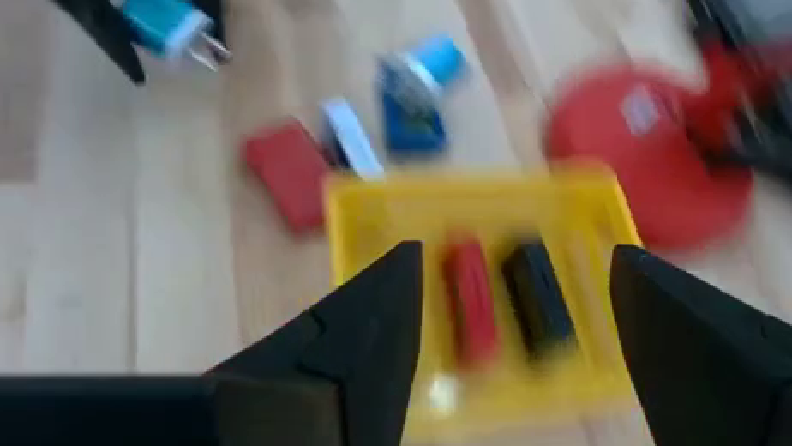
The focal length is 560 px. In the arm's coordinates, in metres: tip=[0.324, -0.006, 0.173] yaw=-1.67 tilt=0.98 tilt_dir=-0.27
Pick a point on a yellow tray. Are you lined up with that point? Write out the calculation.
Yellow tray: pixel (484, 194)
Going straight down, the gripper lands at: (388, 432)
Offset right in the image ≈ 0.033 m
Offset up in the image ≈ 0.105 m
Image right, in the arm's axes = (cos(yaw), sin(yaw)) = (cos(-1.67), sin(-1.67)) = (-0.099, -0.995)
Image up, in the arm's axes = (-sin(yaw), cos(yaw)) = (0.995, -0.099)
Move = offset right · image right + offset up · image up = 0.033 · (-0.099, -0.995) + 0.105 · (0.995, -0.099) = (0.101, -0.043) m
New position = tip + move = (0.324, -0.006) + (0.101, -0.043) = (0.425, -0.049) m
Length of the move = √(0.101² + (-0.043)²) = 0.110 m
Lined up (within 0.02 m)? 0.110 ≥ 0.02, so no
